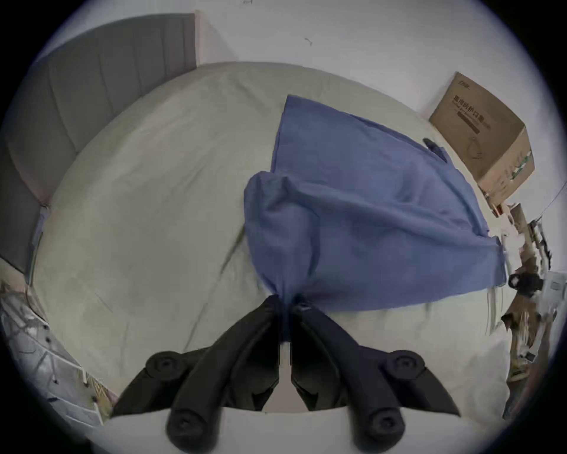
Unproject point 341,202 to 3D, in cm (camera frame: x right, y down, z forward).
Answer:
(5.7, -2.5, 15.8)

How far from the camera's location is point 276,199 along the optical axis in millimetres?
153

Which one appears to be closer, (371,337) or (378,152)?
(371,337)

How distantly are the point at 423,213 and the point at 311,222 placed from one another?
173 millimetres

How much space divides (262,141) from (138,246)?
0.630 feet

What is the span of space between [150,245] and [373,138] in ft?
1.205

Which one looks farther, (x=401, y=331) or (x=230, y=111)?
(x=230, y=111)

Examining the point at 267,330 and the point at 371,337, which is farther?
the point at 371,337

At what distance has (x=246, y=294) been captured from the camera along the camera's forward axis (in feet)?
0.392

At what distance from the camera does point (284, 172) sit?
7.15 inches

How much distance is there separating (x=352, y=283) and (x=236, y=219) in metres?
0.114

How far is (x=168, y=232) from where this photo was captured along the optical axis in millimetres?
130

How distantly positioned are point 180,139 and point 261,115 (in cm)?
13.7

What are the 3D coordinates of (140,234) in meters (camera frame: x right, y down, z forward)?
(-0.137, 0.007, 0.123)

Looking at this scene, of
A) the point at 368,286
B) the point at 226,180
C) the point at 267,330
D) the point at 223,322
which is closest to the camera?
the point at 267,330

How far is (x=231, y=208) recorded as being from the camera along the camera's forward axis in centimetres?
15.1

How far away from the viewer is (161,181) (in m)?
0.154

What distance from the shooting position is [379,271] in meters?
0.137

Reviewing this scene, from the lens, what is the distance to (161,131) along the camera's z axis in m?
0.199

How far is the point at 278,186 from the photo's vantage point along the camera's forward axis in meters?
0.159

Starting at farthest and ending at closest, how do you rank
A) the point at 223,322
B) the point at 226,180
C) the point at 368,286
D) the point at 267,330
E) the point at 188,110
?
the point at 188,110 → the point at 226,180 → the point at 368,286 → the point at 223,322 → the point at 267,330

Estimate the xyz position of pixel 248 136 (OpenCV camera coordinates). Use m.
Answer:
(-0.049, -0.127, 0.208)

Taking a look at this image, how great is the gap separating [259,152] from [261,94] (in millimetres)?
229
